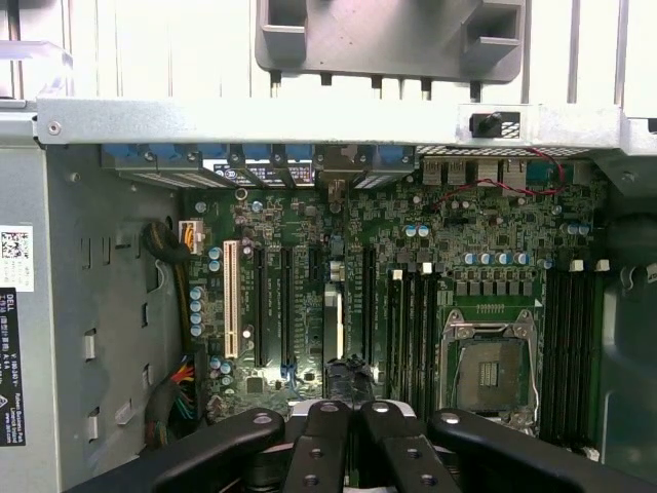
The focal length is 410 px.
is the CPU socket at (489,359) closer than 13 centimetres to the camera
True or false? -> False.
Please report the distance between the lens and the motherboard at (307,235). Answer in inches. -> Roughly 12.0 inches.
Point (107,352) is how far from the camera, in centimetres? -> Roughly 20.2 centimetres.
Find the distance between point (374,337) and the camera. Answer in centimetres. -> Roughly 30.9 centimetres.
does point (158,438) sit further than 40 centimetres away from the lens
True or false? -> False.
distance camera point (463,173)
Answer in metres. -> Roughly 0.290 metres.
